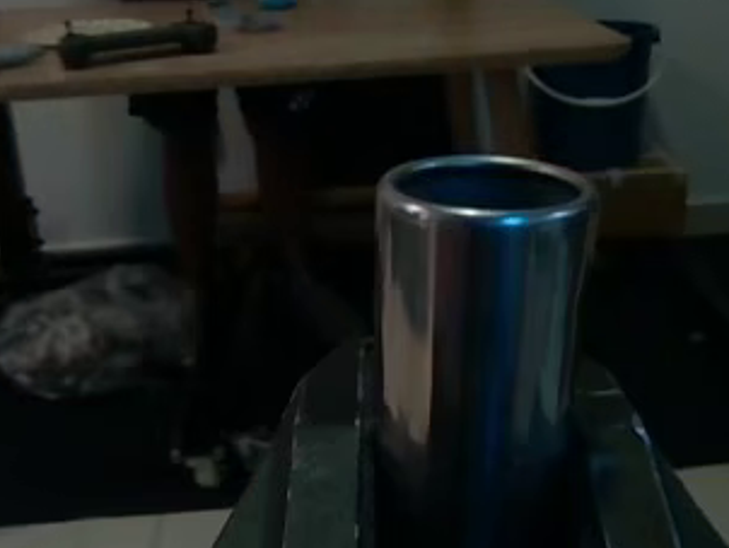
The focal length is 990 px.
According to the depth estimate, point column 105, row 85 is 1.119 m from the camera.
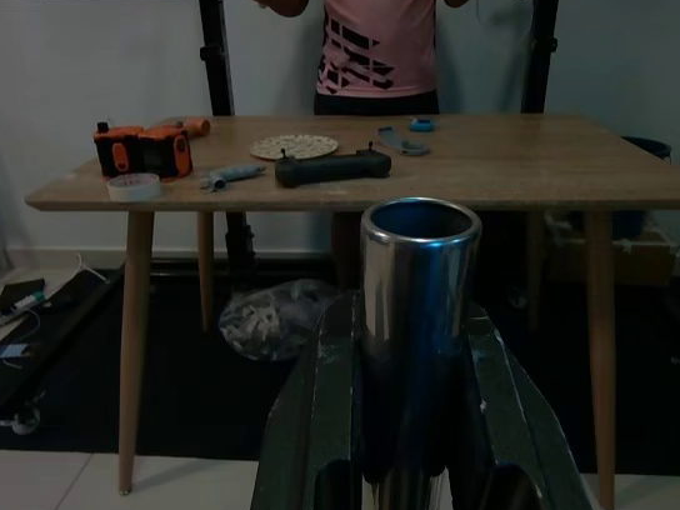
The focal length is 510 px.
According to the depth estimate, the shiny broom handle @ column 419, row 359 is 0.075 m from the camera.
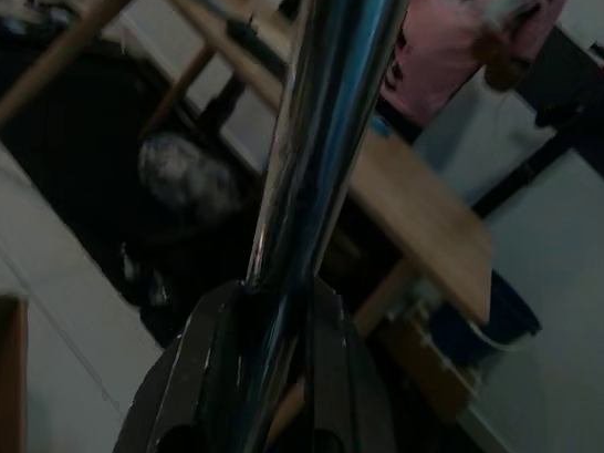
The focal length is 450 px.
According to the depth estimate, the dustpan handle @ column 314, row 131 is 0.076 m from the camera.
